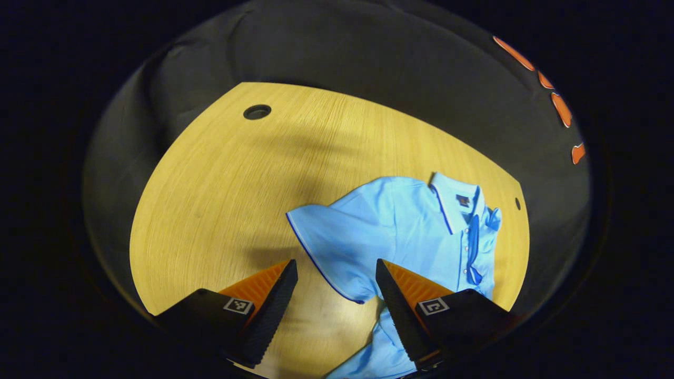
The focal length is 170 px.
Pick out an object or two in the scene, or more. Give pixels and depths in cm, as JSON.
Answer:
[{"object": "wooden table", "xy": [221, 179], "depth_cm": 19.0}, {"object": "light blue polo shirt", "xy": [410, 231], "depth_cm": 21.7}]

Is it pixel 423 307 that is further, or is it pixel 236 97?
pixel 236 97

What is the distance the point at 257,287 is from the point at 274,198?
0.13 metres

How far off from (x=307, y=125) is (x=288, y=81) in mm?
190

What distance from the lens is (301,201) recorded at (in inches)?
8.01

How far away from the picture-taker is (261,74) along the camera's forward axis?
28.6cm

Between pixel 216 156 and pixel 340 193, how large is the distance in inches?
7.74

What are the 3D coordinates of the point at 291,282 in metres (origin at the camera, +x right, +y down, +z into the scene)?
(-0.039, 0.088, 0.123)

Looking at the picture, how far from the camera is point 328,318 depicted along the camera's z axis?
14.3 cm

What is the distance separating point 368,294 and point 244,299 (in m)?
0.15

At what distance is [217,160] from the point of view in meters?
0.20

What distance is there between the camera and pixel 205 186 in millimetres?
179

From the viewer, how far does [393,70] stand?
23.3 centimetres

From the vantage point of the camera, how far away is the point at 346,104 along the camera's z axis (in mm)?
322

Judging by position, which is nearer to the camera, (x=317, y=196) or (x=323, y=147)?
(x=317, y=196)

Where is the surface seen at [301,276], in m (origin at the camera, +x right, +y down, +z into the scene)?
(-0.038, 0.105, 0.163)

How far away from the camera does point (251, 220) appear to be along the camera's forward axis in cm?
17.8

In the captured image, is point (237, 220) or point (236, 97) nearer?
point (237, 220)
